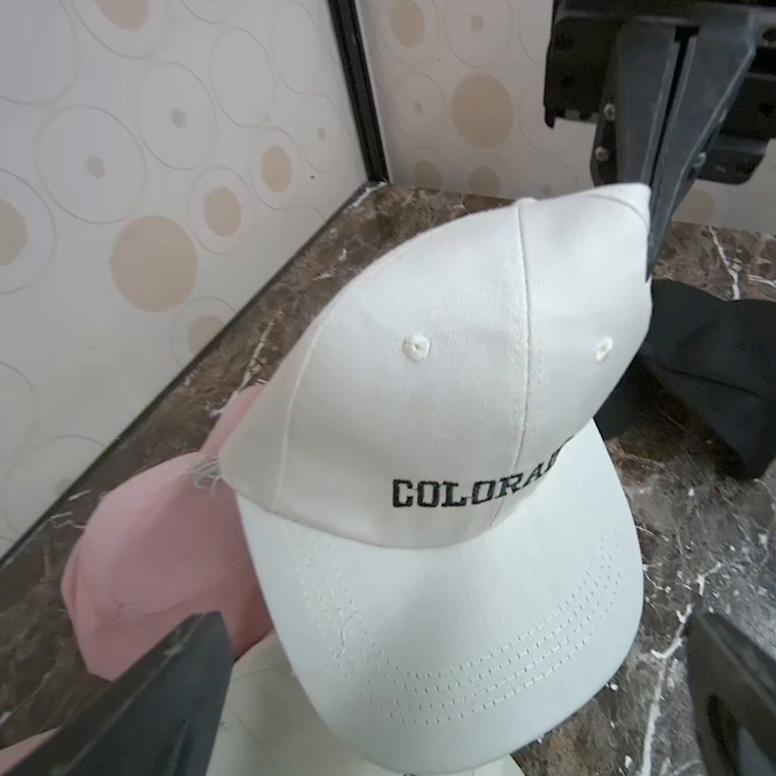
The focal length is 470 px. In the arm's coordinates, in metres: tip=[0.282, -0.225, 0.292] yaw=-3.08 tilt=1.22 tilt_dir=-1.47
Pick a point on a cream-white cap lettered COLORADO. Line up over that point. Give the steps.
Cream-white cap lettered COLORADO: at (418, 472)
Spot straight below the gripper: (488, 722)
Gap right in the picture ≈ -0.015 m
Gap up in the picture ≈ 0.054 m
Picture right, in the arm's axes = (cos(yaw), sin(yaw)) = (cos(-3.08), sin(-3.08)) = (-0.998, -0.062)
Picture up, in the arm's axes = (-sin(yaw), cos(yaw)) = (0.062, -0.998)
Move = gap right * picture right + gap up * picture up = -0.015 * (-0.998, -0.062) + 0.054 * (0.062, -0.998) = (0.018, -0.053) m
New position = tip + move = (0.282, -0.225) + (0.018, -0.053) = (0.300, -0.278) m
Distance to move = sqrt(0.018^2 + (-0.053)^2) = 0.056 m
Already lined up (within 0.02 m)? 0.056 >= 0.02, so no
